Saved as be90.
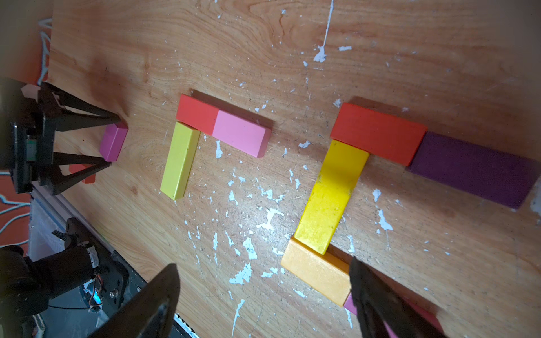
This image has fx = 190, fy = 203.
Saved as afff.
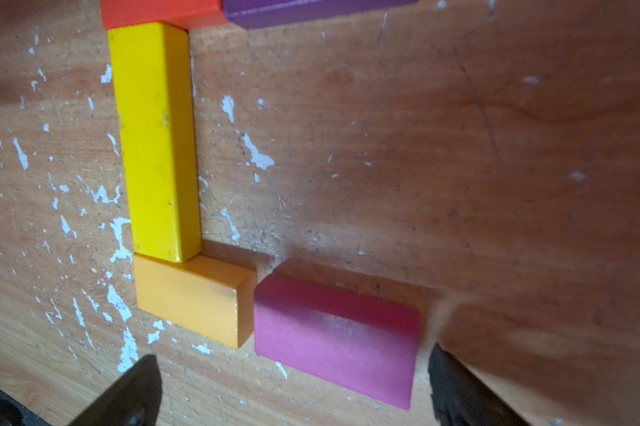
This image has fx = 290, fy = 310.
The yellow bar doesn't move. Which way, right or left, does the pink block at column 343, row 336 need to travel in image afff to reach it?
left
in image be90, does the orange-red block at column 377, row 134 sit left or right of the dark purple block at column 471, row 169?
left
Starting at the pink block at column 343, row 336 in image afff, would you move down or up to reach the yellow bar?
up
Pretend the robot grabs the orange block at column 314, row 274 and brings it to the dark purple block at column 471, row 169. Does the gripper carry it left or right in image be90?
right
